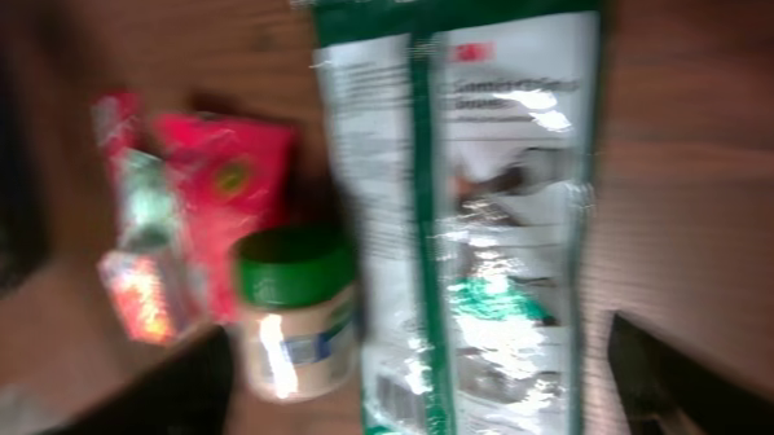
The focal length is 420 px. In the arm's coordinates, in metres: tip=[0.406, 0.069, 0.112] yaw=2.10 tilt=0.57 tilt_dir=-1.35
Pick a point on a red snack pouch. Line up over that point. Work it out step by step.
Red snack pouch: pixel (228, 157)
Spot straight below the gripper: (539, 225)
Offset right in the image ≈ -0.191 m
Offset up in the image ≈ 0.014 m
Image right, in the arm's axes = (cos(yaw), sin(yaw)) = (cos(2.10), sin(2.10)) = (-0.505, 0.863)
Image up, in the arm's axes = (-sin(yaw), cos(yaw)) = (-0.863, -0.505)
Move = offset right × image right + offset up × image up = -0.191 × (-0.505, 0.863) + 0.014 × (-0.863, -0.505) = (0.084, -0.172) m
Goal = tip + move = (0.406, 0.069) + (0.084, -0.172) = (0.490, -0.103) m
Distance to move = √(0.084² + (-0.172)²) = 0.191 m
Already lined up (within 0.02 m)? 0.191 ≥ 0.02, so no
